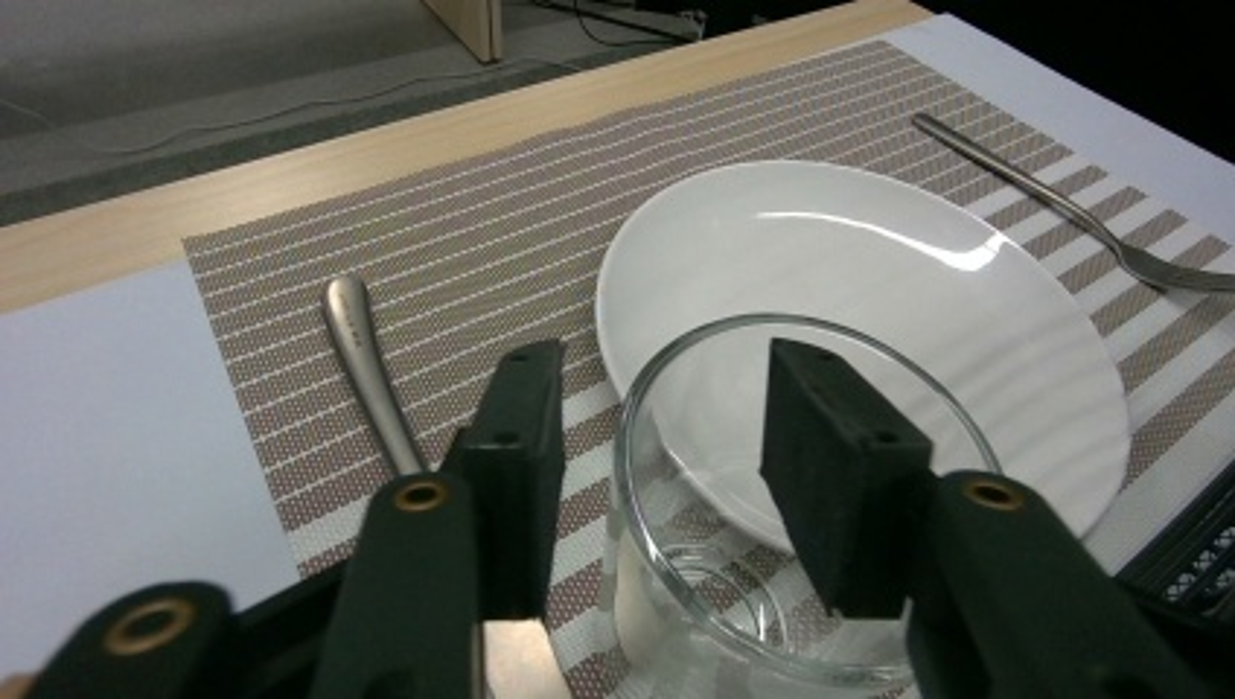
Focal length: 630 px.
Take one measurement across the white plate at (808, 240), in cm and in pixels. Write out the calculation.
True span ≈ 20.2 cm
Edges: (612, 242), (1122, 398)
Span in the image = √((1122 - 612)² + (398 - 242)²) = 533 px
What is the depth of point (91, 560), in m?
0.185
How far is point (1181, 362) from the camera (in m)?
0.270
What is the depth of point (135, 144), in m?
1.344
